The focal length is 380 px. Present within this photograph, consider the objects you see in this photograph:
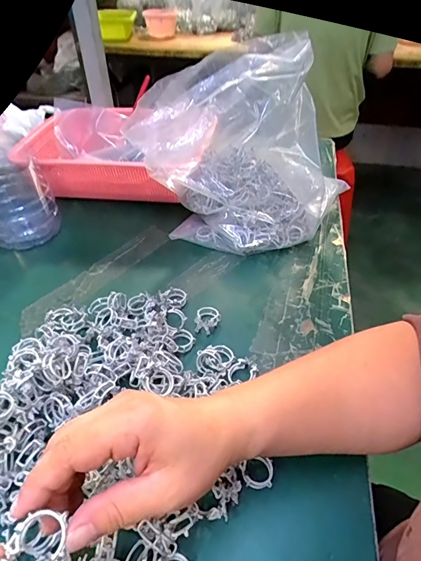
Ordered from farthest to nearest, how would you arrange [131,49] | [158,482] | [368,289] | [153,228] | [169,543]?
[368,289], [131,49], [153,228], [169,543], [158,482]

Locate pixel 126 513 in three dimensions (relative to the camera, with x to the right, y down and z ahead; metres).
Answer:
(-0.043, 0.120, 0.193)

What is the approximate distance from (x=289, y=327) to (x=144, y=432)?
0.240 meters

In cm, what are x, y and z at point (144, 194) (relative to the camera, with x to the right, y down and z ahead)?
(-9.9, -12.9, 56.4)

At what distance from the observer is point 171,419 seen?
210 mm

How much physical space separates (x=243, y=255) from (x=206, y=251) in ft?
0.165

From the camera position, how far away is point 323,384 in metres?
0.275

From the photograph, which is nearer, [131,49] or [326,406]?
[326,406]

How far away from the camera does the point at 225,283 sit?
45.6cm

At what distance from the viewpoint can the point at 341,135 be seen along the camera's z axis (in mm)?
1169

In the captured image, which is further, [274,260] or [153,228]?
[153,228]

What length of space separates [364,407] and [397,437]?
0.041 m

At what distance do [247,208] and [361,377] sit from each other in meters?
0.265

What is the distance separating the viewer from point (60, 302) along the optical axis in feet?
1.452

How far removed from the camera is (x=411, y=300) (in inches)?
55.83

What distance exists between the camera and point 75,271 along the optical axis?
0.488m

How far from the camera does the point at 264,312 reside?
0.422 metres

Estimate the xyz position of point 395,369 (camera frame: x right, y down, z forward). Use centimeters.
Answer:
(13.9, 6.7, 28.3)

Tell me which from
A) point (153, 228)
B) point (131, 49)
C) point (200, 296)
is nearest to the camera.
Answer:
point (200, 296)

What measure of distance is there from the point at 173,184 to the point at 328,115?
2.578 feet

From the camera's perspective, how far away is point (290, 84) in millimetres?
423

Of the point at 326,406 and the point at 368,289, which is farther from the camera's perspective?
the point at 368,289

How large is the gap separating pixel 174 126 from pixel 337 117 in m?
0.774
